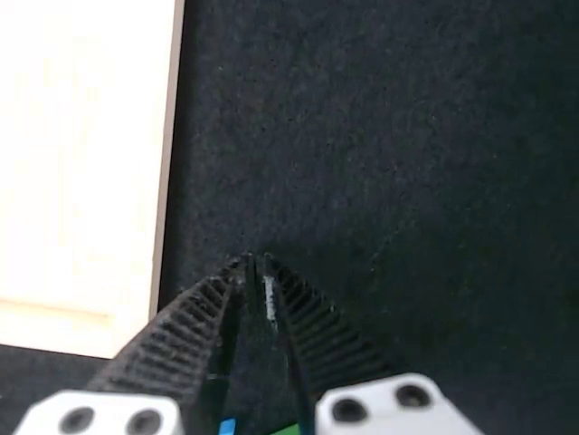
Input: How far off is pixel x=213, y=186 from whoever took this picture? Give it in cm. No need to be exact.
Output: 12 centimetres
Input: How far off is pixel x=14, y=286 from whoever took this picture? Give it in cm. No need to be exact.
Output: 13 centimetres
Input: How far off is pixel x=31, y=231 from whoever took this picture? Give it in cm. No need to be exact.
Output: 12 centimetres
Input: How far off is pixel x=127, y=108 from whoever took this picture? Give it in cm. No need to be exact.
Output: 12 centimetres
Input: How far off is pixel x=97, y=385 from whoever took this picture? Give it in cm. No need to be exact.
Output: 8 centimetres
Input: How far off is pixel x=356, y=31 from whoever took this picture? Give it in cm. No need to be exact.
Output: 12 centimetres
